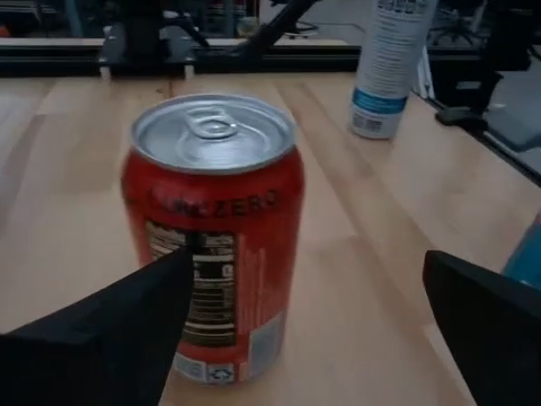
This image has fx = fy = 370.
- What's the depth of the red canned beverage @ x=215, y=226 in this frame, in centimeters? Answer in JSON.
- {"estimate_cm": 10.8}
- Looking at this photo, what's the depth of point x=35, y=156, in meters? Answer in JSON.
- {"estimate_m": 0.329}
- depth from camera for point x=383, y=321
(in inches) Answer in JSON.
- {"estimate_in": 8.2}
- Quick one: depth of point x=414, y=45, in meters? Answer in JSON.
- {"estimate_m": 0.324}
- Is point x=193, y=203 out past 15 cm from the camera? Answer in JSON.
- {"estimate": false}
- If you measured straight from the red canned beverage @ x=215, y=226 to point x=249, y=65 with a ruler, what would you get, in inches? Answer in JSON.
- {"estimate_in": 18.4}
